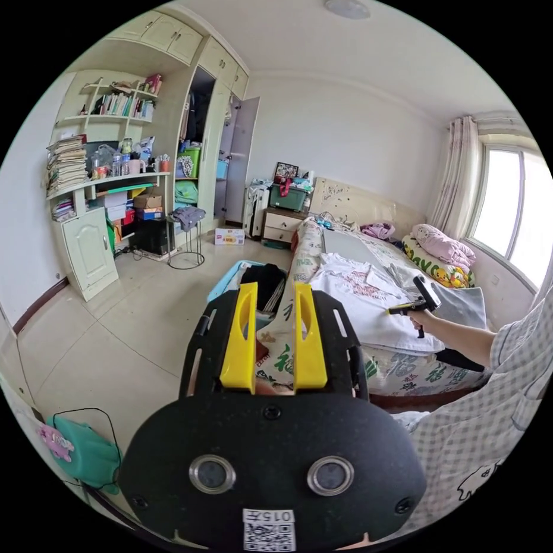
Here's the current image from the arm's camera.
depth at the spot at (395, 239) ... 2686 millimetres
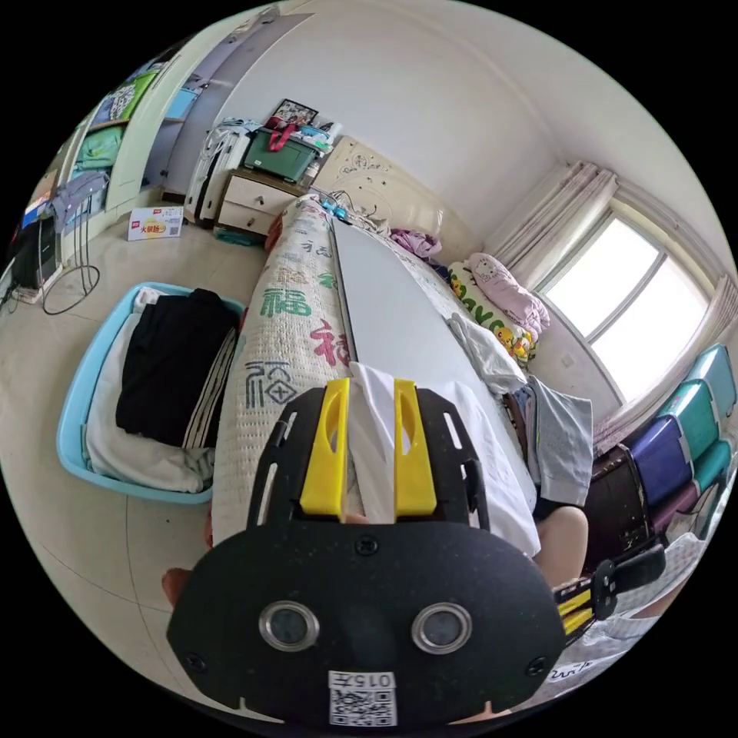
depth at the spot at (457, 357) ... 769 millimetres
